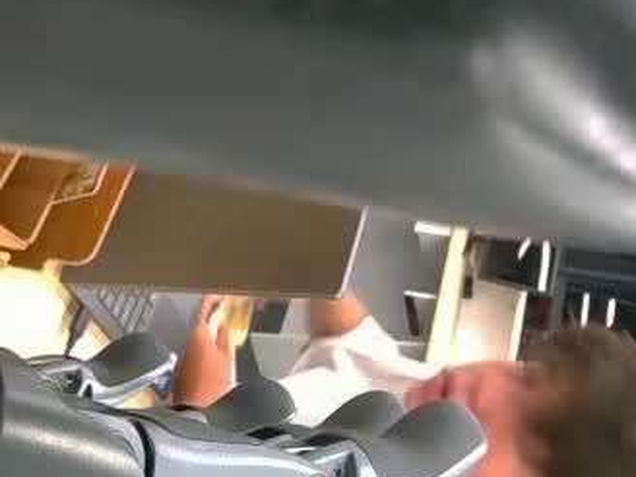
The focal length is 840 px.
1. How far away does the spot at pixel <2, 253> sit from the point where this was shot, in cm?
Roughly 43.4 centimetres from the viewpoint.
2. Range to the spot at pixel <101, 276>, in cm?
The depth is 62.7 centimetres.
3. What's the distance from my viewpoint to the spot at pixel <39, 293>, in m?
The depth is 0.638 metres.
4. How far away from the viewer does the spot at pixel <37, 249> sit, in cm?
The camera is 44.4 centimetres from the spot at pixel <37, 249>.
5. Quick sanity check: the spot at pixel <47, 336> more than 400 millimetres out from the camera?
Yes
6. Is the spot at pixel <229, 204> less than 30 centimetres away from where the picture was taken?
No
